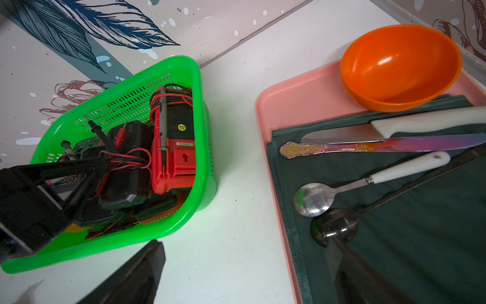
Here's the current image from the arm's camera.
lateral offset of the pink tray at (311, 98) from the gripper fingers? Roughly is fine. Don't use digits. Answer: Right by eleven centimetres.
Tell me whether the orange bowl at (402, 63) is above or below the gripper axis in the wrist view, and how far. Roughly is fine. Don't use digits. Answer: Up by eight centimetres.
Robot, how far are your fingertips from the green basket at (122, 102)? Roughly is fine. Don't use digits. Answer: Thirty-seven centimetres.
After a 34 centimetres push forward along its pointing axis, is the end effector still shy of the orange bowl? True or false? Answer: False.
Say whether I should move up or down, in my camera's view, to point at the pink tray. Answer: Up.
